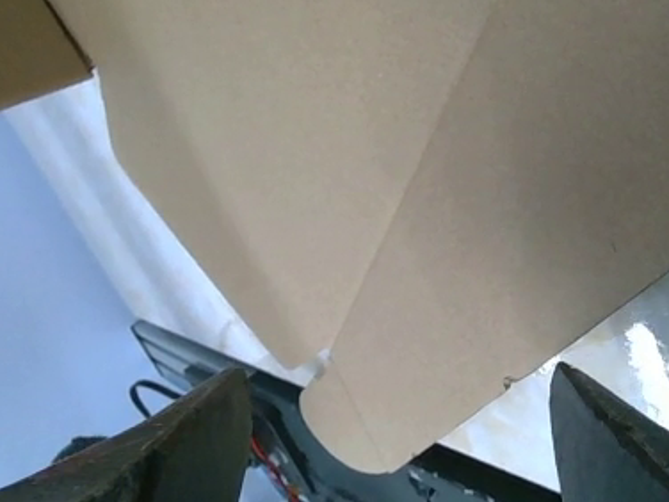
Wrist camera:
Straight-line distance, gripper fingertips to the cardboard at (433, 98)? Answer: 6.3 cm
